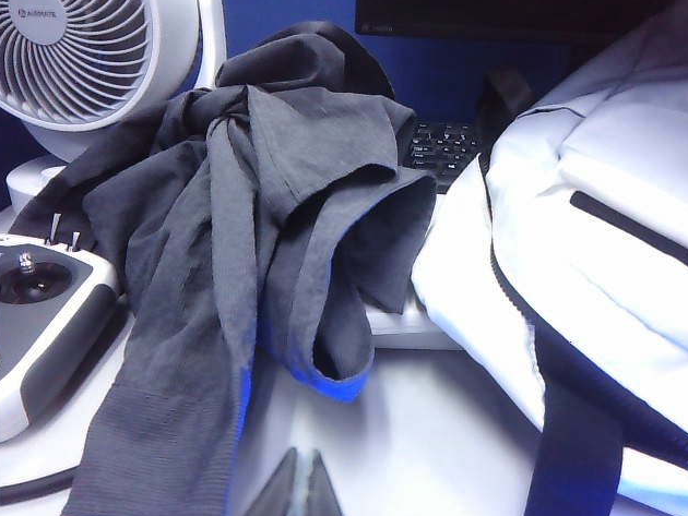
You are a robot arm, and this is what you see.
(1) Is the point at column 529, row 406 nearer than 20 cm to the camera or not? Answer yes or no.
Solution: No
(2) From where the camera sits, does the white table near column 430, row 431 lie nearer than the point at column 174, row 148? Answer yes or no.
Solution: Yes
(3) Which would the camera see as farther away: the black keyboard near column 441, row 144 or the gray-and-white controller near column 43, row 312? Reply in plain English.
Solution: The black keyboard, I'd say.
